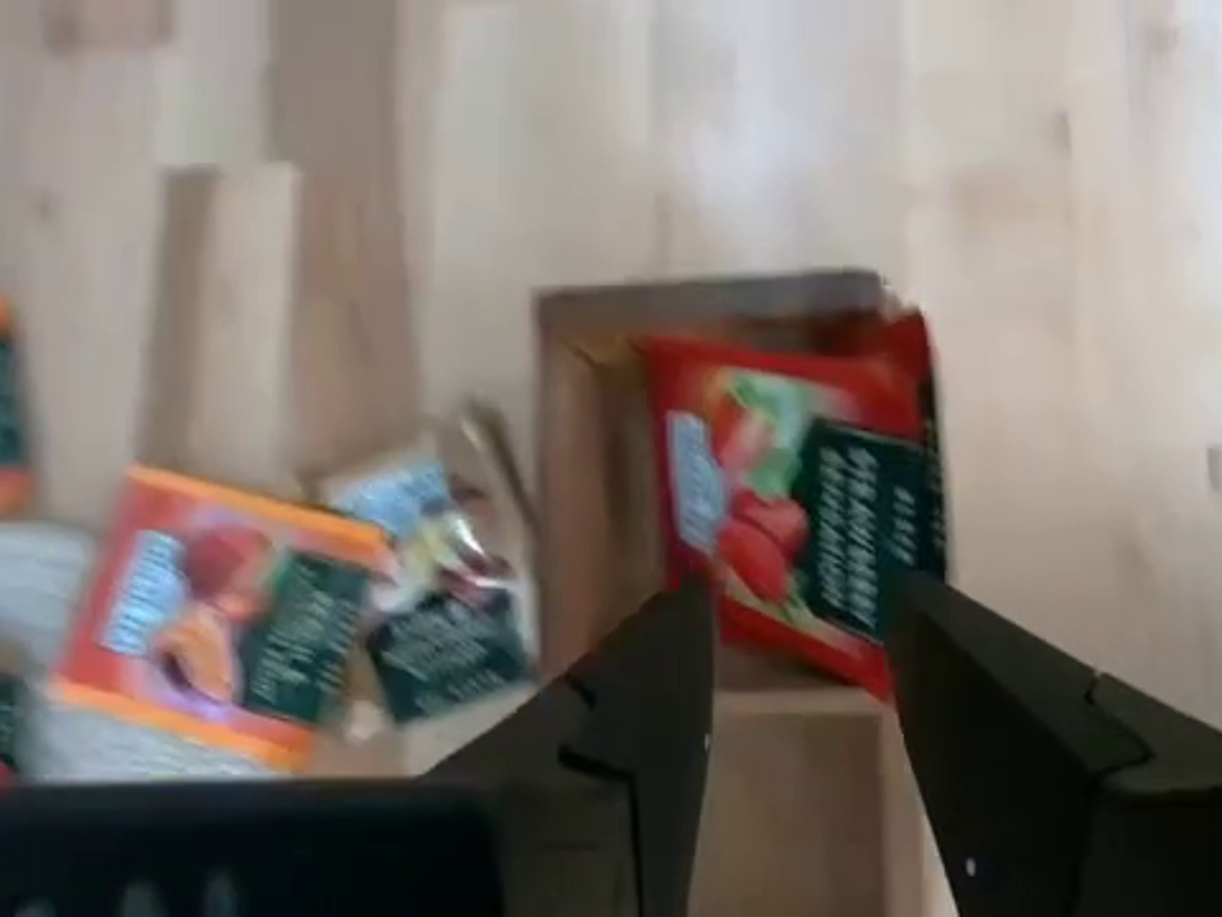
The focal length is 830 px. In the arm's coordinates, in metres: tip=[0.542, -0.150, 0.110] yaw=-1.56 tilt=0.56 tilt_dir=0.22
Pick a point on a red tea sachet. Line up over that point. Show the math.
Red tea sachet: pixel (798, 513)
Where the gripper would land: (824, 604)
Offset right in the picture ≈ -0.005 m
Offset up in the picture ≈ 0.017 m
Picture right, in the arm's axes = (cos(yaw), sin(yaw)) = (cos(-1.56), sin(-1.56)) = (0.011, -1.000)
Picture up, in the arm's axes = (-sin(yaw), cos(yaw)) = (1.000, 0.011)
Move = offset right × picture right + offset up × picture up = -0.005 × (0.011, -1.000) + 0.017 × (1.000, 0.011) = (0.017, 0.005) m
Target = tip + move = (0.542, -0.150) + (0.017, 0.005) = (0.559, -0.145) m
Distance to move = √(0.017² + 0.005²) = 0.018 m
Lined up to begin with (within 0.02 m)? 0.018 < 0.02, so yes
